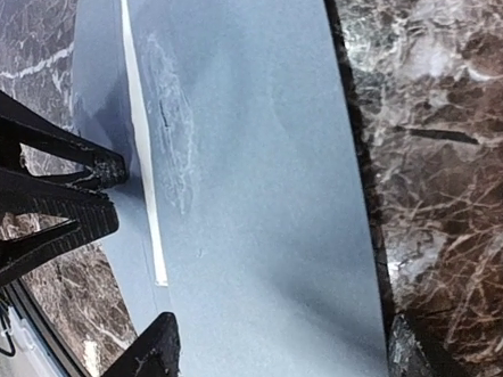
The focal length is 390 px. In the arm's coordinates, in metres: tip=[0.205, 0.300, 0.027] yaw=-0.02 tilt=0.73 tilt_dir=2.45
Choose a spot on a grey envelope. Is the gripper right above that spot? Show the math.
Grey envelope: pixel (249, 179)
Where the gripper would land: (316, 309)
Error right in the picture ~ -0.025 m
Error up in the picture ~ 0.038 m
Picture right, in the arm's axes = (cos(yaw), sin(yaw)) = (cos(-0.02), sin(-0.02)) = (1.000, -0.020)
Picture up, in the arm's axes = (-sin(yaw), cos(yaw)) = (0.020, 1.000)
Move = error right * picture right + error up * picture up = -0.025 * (1.000, -0.020) + 0.038 * (0.020, 1.000) = (-0.024, 0.038) m
Goal = tip + move = (0.205, 0.300) + (-0.024, 0.038) = (0.181, 0.338) m
Distance to move = sqrt((-0.024)**2 + 0.038**2) = 0.045 m
Lined up (within 0.02 m)? 0.045 >= 0.02, so no
